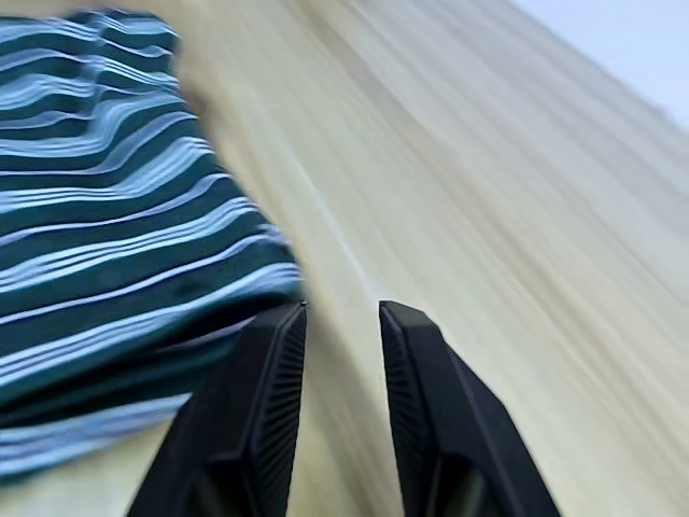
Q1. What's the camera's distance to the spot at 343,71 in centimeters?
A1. approximately 28.3cm

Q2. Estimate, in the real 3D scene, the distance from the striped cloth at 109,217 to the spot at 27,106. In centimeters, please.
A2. approximately 9.8cm

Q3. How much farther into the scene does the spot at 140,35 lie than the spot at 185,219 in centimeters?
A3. approximately 6.6cm

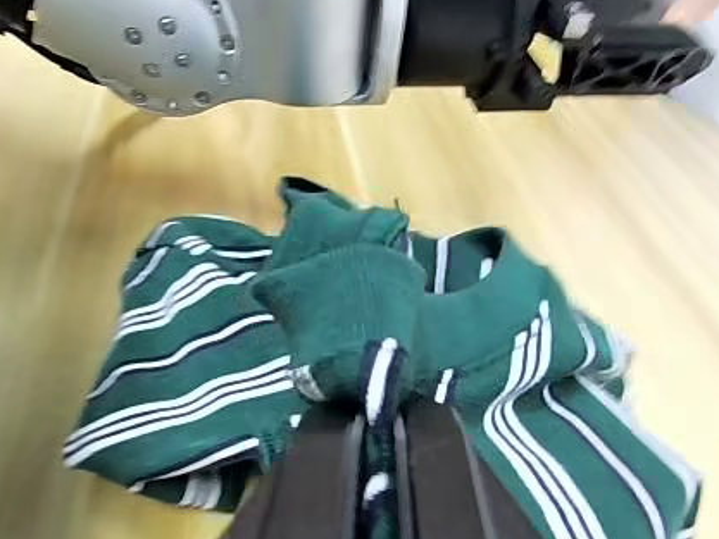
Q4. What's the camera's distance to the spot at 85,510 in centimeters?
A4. approximately 13.9cm

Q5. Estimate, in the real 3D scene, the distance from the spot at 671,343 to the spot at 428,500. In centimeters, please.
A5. approximately 31.3cm

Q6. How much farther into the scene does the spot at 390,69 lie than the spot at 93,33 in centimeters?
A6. approximately 3.1cm

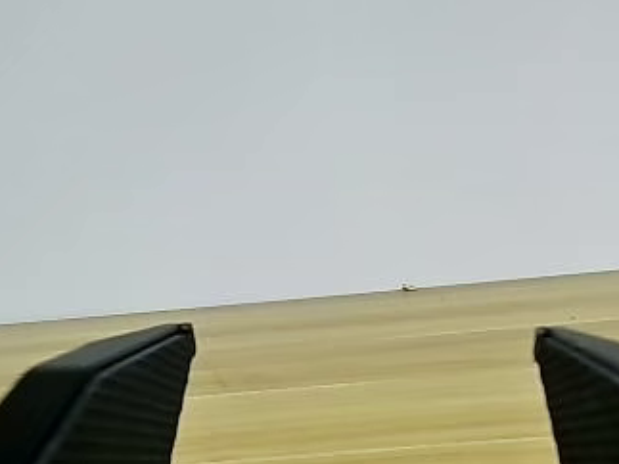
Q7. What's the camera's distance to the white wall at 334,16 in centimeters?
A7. approximately 65.6cm

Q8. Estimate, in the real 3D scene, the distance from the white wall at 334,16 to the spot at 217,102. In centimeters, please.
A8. approximately 16.3cm

